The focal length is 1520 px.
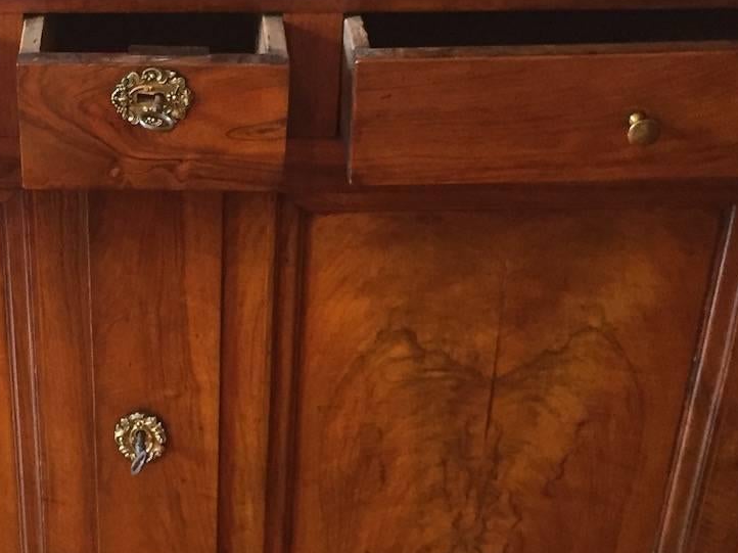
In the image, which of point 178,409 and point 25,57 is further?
point 178,409

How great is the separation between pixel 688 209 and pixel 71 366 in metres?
0.47

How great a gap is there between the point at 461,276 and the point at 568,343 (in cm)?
11

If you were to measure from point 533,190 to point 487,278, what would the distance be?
0.26 ft

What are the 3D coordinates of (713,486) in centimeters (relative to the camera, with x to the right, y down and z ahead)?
(27, 17, 127)

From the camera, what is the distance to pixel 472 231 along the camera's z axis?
1.12 metres

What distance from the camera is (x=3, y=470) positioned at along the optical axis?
1.20 meters

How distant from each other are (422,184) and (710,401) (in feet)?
1.08

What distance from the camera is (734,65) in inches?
39.6

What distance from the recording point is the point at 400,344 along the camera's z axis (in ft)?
3.82

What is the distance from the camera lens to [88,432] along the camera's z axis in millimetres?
1175

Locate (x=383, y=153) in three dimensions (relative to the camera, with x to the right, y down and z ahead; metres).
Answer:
(0.01, -0.08, 0.99)

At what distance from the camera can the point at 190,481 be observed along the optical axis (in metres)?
1.20

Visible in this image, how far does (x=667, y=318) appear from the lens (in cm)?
119

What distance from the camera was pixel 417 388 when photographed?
1190 mm

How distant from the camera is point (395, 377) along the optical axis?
1.18m

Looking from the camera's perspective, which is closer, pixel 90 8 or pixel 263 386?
pixel 90 8

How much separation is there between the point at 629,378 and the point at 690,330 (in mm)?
59

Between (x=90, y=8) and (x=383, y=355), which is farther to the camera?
(x=383, y=355)

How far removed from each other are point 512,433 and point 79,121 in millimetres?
461

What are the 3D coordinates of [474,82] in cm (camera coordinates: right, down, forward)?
(7, -12, 97)
